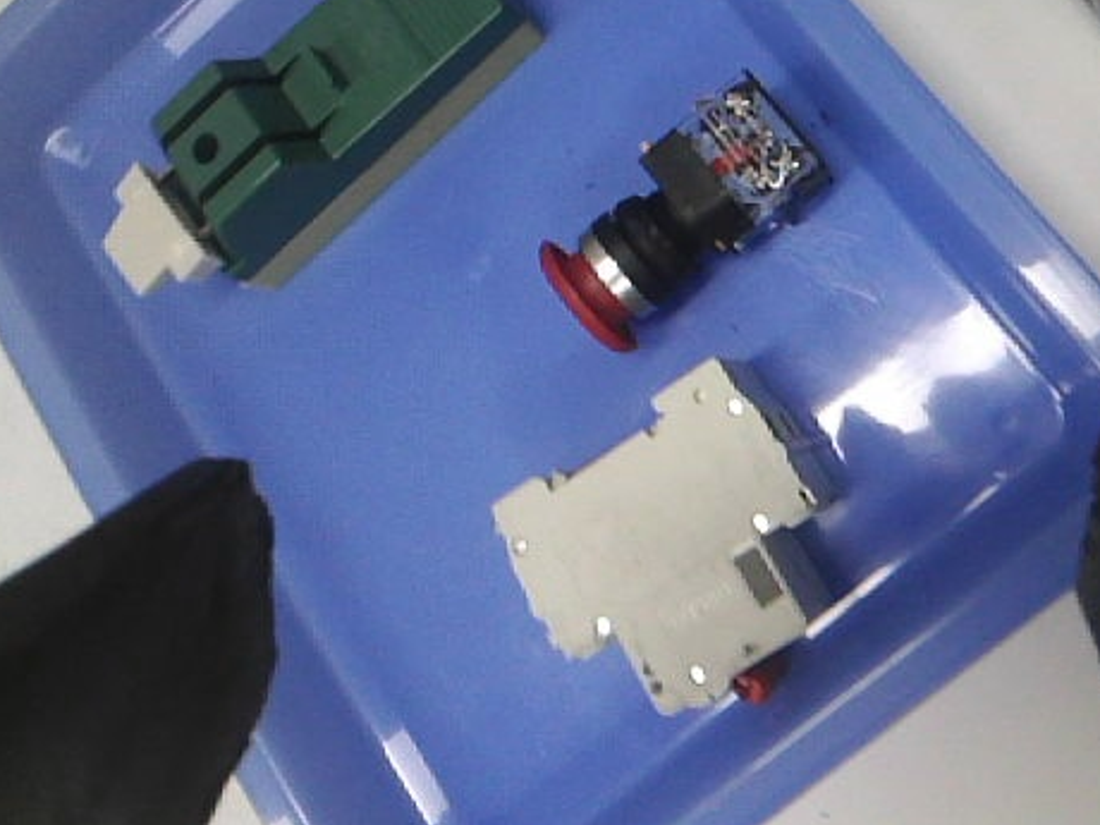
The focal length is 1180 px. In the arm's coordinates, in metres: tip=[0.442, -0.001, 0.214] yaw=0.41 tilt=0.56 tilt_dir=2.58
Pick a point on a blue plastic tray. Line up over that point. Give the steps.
Blue plastic tray: pixel (414, 376)
Going straight down, the gripper lands at: (908, 474)
Gap right in the picture ~ -0.140 m
Gap up in the picture ~ 0.021 m
Picture right, in the arm's axes = (cos(yaw), sin(yaw)) = (cos(0.41), sin(0.41)) = (0.917, 0.399)
Picture up, in the arm's axes = (-sin(yaw), cos(yaw)) = (-0.399, 0.917)
Move = gap right * picture right + gap up * picture up = -0.140 * (0.917, 0.399) + 0.021 * (-0.399, 0.917) = (-0.137, -0.037) m
New position = tip + move = (0.442, -0.001) + (-0.137, -0.037) = (0.305, -0.038) m
Length of the move = sqrt((-0.137)**2 + (-0.037)**2) = 0.142 m
Lined up to begin with (within 0.02 m)? 0.142 >= 0.02, so no
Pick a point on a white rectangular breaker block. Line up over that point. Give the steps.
White rectangular breaker block: pixel (663, 551)
Going straight down, the gripper lands at: (908, 474)
Gap right in the picture ~ -0.052 m
Gap up in the picture ~ -0.018 m
Picture right, in the arm's axes = (cos(yaw), sin(yaw)) = (cos(0.41), sin(0.41)) = (0.917, 0.399)
Picture up, in the arm's axes = (-sin(yaw), cos(yaw)) = (-0.399, 0.917)
Move = gap right * picture right + gap up * picture up = -0.052 * (0.917, 0.399) + (-0.018) * (-0.399, 0.917) = (-0.041, -0.037) m
New position = tip + move = (0.442, -0.001) + (-0.041, -0.037) = (0.401, -0.038) m
Length of the move = sqrt((-0.041)**2 + (-0.037)**2) = 0.055 m
Lined up to begin with (within 0.02 m)? 0.055 >= 0.02, so no
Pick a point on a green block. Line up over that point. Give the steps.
Green block: pixel (280, 142)
Going straight down, the gripper lands at: (908, 474)
Gap right in the picture ~ -0.158 m
Gap up in the picture ~ 0.082 m
Picture right, in the arm's axes = (cos(yaw), sin(yaw)) = (cos(0.41), sin(0.41)) = (0.917, 0.399)
Picture up, in the arm's axes = (-sin(yaw), cos(yaw)) = (-0.399, 0.917)
Move = gap right * picture right + gap up * picture up = -0.158 * (0.917, 0.399) + 0.082 * (-0.399, 0.917) = (-0.178, 0.012) m
New position = tip + move = (0.442, -0.001) + (-0.178, 0.012) = (0.264, 0.011) m
Length of the move = sqrt((-0.178)**2 + 0.012**2) = 0.178 m
Lined up to begin with (within 0.02 m)? 0.178 >= 0.02, so no
